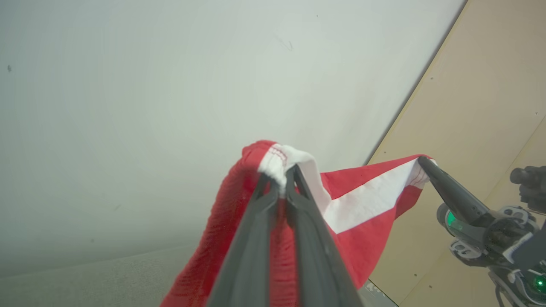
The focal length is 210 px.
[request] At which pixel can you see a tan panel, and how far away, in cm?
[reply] x=491, y=107, 68.7 cm
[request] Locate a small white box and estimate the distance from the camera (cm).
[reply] not found
